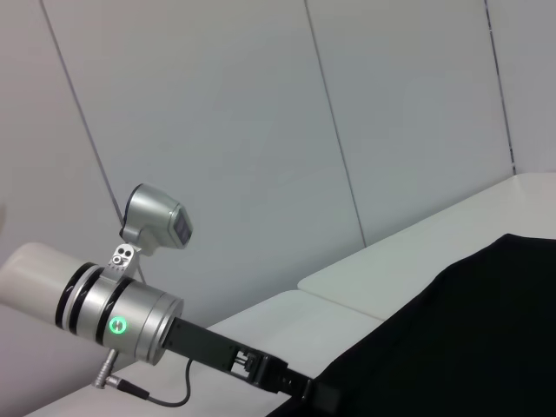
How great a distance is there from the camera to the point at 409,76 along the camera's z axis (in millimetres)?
955

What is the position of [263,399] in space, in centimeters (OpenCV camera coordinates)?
(-2.1, 20.3, 56.8)

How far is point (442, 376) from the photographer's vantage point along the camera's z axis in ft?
1.687

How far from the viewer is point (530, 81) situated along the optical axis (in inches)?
39.02

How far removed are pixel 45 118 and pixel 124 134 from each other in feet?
0.341

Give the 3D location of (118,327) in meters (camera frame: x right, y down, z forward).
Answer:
(-0.129, 0.092, 0.415)

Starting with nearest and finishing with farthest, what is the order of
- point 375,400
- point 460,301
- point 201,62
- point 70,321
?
point 70,321 < point 375,400 < point 460,301 < point 201,62

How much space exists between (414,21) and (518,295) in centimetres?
54.4

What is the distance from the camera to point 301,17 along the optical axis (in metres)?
0.852

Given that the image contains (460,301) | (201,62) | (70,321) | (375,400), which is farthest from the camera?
(201,62)

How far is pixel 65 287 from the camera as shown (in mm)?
411

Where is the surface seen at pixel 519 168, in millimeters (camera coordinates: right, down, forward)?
(485, -85, 1092)

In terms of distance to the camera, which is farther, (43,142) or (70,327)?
(43,142)

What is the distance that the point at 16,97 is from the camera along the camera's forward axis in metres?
0.699

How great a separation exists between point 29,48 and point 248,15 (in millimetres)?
316

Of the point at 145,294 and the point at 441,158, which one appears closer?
the point at 145,294

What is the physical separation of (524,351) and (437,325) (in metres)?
0.107

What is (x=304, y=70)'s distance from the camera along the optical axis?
86.8cm

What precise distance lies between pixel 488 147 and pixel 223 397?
0.748 meters

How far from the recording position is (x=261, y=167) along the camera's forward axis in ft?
2.828

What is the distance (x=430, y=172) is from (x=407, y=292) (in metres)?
0.363

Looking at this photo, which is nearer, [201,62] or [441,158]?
[201,62]

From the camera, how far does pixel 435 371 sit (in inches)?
20.67
